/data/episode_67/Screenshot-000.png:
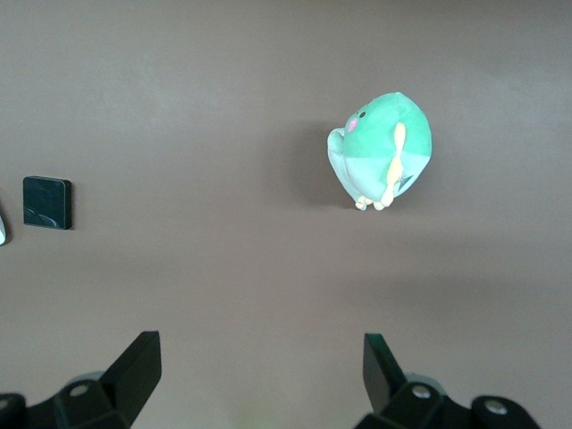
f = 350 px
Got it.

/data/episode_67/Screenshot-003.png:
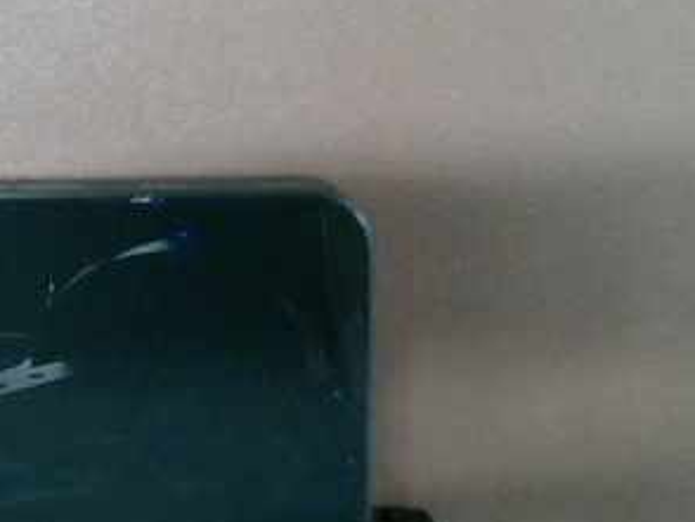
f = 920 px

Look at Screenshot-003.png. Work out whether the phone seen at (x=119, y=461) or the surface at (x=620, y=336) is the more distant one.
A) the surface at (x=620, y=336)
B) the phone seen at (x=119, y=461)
A
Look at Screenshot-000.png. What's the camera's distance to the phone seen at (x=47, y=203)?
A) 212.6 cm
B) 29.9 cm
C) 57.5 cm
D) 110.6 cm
C
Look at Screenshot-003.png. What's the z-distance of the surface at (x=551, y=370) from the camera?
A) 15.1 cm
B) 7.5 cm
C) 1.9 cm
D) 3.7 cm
A
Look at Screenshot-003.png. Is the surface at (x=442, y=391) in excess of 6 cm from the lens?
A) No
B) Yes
B
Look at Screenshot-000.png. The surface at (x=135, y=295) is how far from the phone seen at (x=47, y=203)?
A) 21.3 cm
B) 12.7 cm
A
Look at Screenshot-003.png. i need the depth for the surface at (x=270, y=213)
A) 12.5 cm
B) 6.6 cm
A
